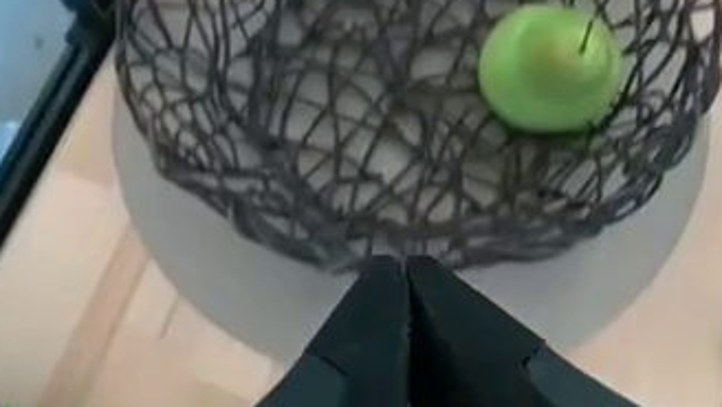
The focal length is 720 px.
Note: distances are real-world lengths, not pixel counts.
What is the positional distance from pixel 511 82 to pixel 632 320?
0.149m

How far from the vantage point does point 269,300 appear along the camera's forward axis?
1.370ft

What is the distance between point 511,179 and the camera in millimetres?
429

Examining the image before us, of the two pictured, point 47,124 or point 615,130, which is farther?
point 47,124

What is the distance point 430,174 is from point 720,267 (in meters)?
0.173

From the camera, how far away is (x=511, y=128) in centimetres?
43.6

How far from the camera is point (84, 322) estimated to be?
42.2 cm

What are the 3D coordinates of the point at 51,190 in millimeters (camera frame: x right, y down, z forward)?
(-200, -9, 453)

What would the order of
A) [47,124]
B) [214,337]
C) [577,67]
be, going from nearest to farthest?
[577,67] < [214,337] < [47,124]

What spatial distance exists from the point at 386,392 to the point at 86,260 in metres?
0.409

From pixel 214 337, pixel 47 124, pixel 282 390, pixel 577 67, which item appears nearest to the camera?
pixel 282 390

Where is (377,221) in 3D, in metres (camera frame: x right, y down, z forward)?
(0.009, 0.010, 0.420)

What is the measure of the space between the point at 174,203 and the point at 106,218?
4.5cm

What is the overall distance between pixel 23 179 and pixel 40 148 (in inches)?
0.93

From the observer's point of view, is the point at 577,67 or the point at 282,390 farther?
the point at 577,67

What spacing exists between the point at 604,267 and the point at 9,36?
4.803ft

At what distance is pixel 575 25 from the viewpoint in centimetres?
37.3

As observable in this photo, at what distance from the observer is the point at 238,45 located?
47.0cm

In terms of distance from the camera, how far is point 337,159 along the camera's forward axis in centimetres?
43.9

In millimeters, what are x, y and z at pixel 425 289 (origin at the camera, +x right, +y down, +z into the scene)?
(8, 11, 90)

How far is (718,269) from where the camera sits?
16.29 inches

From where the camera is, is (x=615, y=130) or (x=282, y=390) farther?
(x=615, y=130)

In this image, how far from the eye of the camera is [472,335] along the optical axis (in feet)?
0.253
